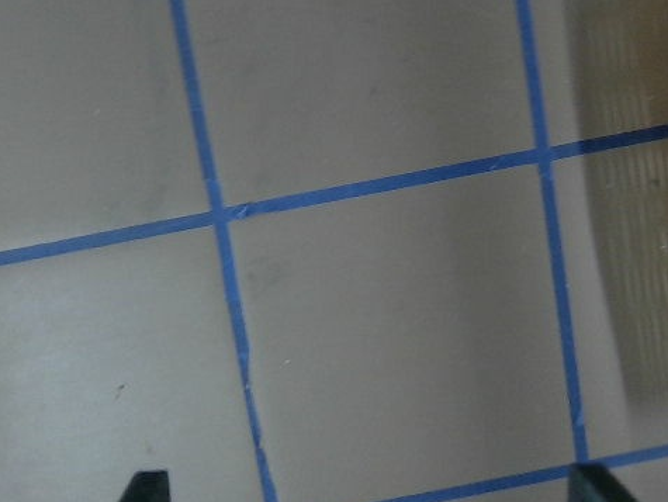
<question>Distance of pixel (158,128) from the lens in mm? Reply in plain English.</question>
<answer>The range from the camera to pixel (158,128) is 460 mm.</answer>
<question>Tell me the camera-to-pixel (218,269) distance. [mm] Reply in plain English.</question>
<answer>Pixel (218,269) is at a depth of 474 mm.</answer>
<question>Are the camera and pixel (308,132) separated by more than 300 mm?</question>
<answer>yes</answer>
